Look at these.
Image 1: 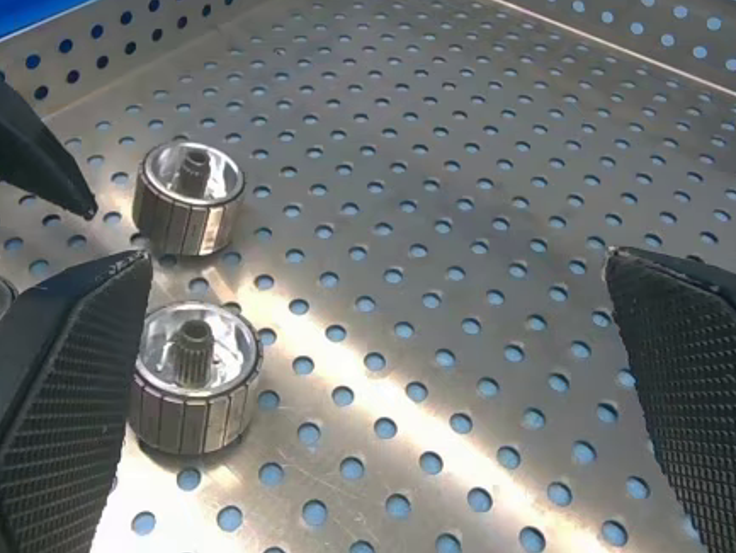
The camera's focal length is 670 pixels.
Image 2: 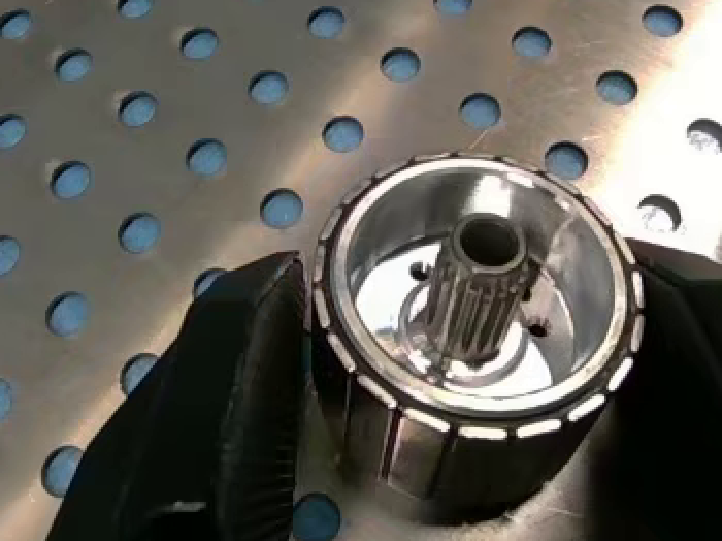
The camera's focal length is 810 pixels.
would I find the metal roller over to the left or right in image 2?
right
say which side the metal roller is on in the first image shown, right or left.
left
